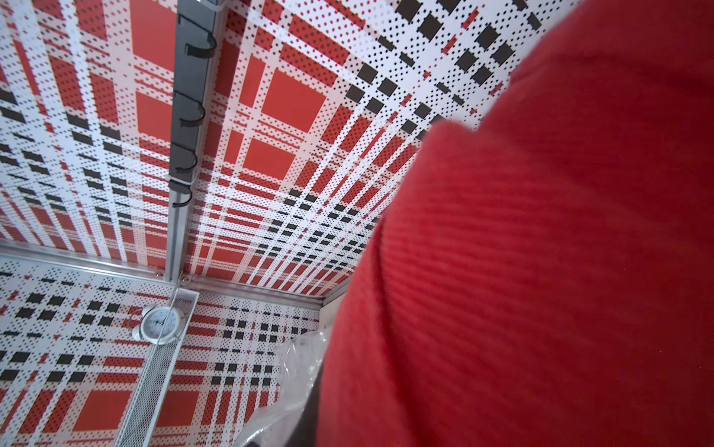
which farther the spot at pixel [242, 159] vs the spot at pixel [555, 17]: the spot at pixel [242, 159]
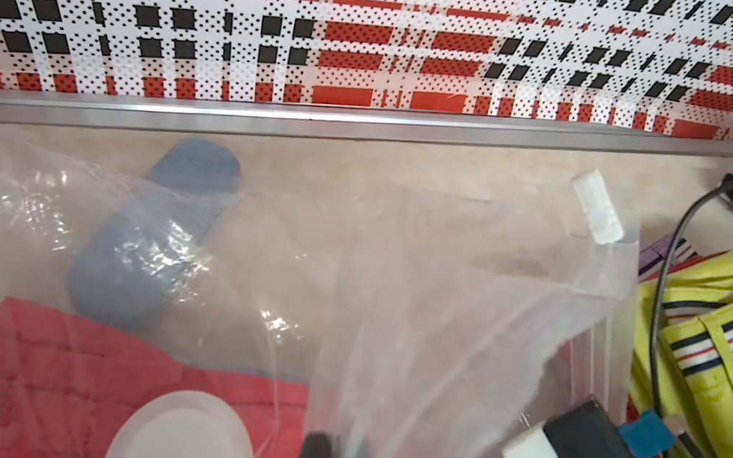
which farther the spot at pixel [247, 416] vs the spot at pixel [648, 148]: the spot at pixel [648, 148]
